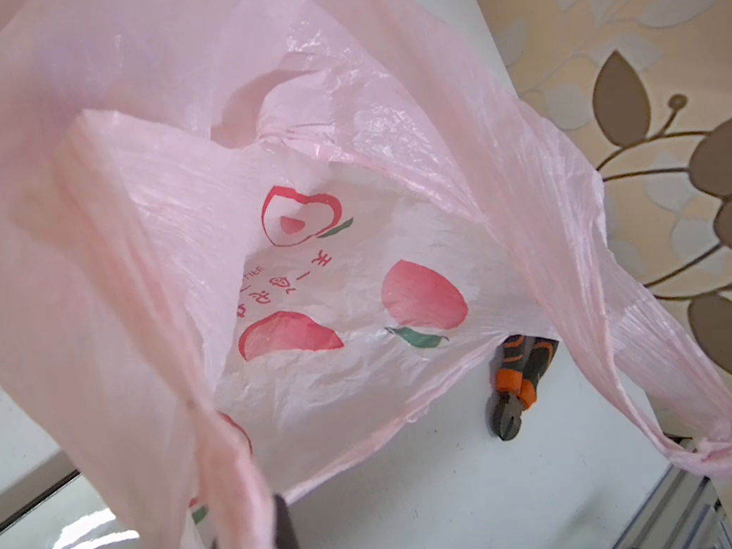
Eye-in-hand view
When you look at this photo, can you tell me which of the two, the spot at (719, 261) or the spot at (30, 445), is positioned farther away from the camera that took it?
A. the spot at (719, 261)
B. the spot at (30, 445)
A.
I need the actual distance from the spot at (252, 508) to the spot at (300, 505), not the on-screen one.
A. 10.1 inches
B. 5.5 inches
A.
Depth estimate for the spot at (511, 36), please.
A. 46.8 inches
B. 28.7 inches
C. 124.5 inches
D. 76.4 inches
B.
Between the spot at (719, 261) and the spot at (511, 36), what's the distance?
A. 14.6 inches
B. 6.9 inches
A.
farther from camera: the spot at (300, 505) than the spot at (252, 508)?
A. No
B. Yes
B.
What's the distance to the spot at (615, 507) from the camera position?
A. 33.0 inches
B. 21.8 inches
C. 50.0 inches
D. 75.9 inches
B.
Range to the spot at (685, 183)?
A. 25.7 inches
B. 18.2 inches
A.
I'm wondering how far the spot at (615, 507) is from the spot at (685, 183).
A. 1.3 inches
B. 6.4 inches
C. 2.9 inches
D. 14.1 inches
D.
